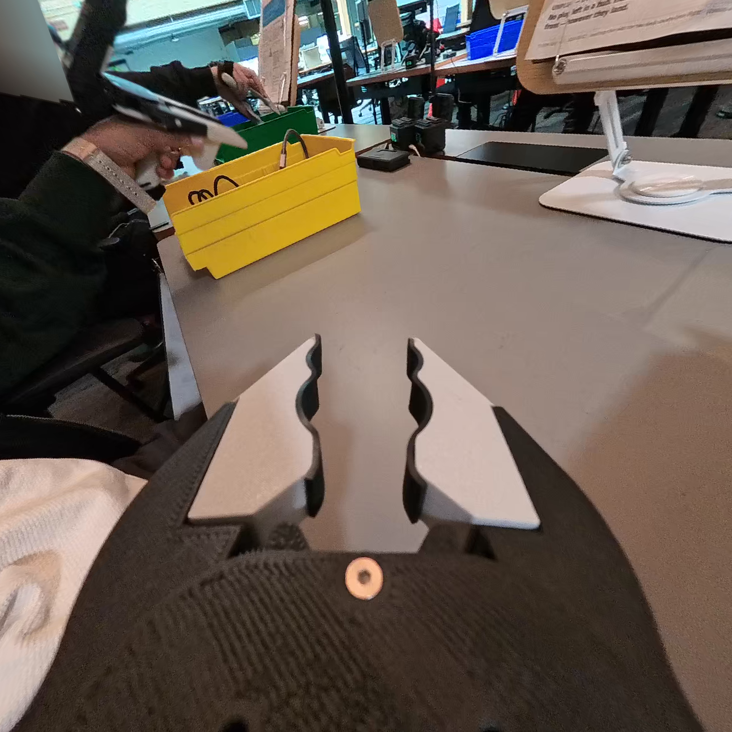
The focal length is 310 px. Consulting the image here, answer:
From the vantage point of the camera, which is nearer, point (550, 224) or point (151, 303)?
point (550, 224)

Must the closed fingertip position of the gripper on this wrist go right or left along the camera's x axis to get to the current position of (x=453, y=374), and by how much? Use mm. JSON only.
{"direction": "right", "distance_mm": 30}

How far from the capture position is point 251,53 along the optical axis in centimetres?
474.6

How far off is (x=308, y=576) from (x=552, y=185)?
0.569 m

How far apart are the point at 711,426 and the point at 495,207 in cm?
36.8

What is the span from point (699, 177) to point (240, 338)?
57.8 centimetres

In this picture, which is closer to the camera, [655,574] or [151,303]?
[655,574]

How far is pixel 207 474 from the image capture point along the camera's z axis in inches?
2.80

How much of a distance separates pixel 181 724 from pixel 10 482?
0.265 m

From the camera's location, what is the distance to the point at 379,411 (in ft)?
0.796

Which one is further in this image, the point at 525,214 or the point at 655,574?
the point at 525,214

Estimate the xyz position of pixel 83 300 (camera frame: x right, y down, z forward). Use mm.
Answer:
(-337, -78, 366)

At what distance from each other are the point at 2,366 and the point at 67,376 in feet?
0.161

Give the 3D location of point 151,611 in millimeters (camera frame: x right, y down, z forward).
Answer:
(-34, 39, 48)

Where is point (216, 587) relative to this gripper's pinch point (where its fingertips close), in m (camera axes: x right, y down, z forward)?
(-0.024, 0.049, -0.104)

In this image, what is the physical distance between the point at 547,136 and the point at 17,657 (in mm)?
904

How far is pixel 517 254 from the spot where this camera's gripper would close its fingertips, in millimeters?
284

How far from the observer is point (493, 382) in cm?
23.8

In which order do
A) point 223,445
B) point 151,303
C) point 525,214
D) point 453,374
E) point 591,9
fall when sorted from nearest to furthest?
point 223,445 < point 453,374 < point 591,9 < point 525,214 < point 151,303

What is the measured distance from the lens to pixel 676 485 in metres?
0.167

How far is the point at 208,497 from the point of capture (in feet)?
0.217

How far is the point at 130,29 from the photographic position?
165.63 inches

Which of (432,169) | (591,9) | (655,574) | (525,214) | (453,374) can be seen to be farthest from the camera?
(432,169)

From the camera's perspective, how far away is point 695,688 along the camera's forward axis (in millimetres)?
120

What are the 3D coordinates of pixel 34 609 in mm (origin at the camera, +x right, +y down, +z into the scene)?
(-178, 130, 164)

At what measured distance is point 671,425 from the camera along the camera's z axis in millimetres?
189

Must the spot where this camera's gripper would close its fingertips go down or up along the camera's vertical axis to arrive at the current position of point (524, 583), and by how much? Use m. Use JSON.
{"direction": "down", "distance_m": 0.049}
